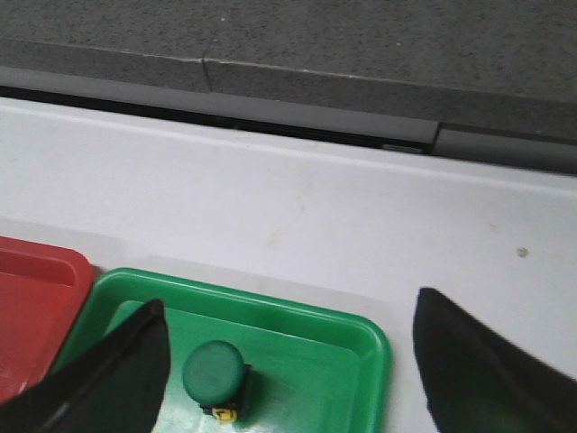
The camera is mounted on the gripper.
### How far in front of the tool tip does the red tray near x=36, y=307 sit along the gripper's axis, ignoring sideways offset? Give it in inches. A rough figure will do.
Roughly 9 inches.

### Am I to the right of the green button near x=214, y=374, meaning I should slide left? Return a boolean.
True

### which way to nudge the arm for the green tray near x=361, y=326, left or right
Right.

